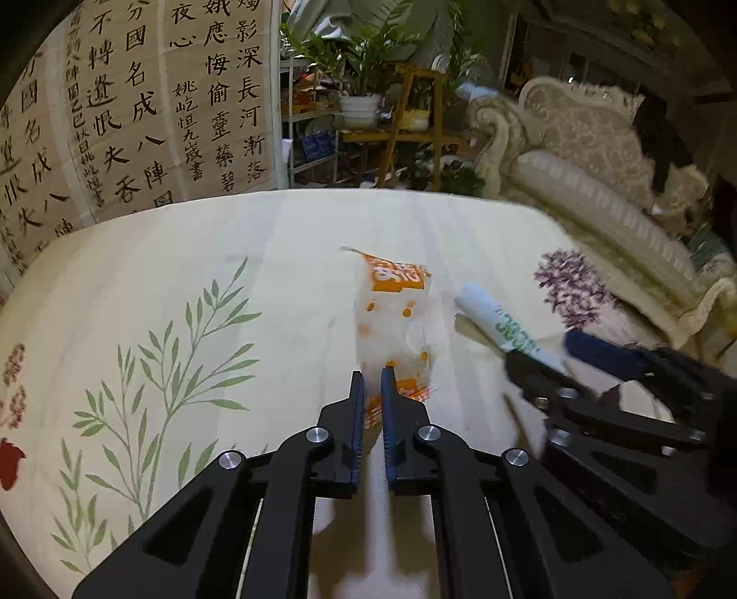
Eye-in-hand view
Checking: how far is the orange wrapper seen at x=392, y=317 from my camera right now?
~0.128 metres

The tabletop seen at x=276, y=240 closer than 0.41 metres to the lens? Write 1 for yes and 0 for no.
1

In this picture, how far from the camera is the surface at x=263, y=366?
~0.138 metres

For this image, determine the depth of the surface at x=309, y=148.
~1.094 metres

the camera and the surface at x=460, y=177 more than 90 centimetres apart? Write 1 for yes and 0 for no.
1

